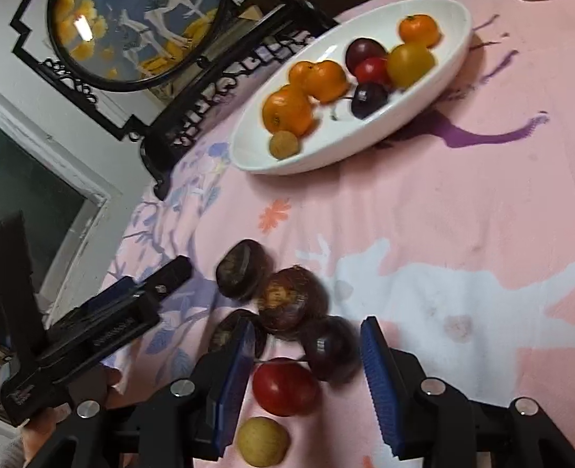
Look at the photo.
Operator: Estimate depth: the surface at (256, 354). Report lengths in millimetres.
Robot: 175 mm.
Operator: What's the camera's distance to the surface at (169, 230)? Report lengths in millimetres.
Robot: 404 mm.
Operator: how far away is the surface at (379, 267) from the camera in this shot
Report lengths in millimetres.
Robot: 161 mm.
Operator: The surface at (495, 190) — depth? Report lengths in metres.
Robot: 0.14 m.
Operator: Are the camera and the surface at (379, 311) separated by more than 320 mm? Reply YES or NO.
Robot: NO.
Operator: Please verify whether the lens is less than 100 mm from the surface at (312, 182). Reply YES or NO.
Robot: NO.
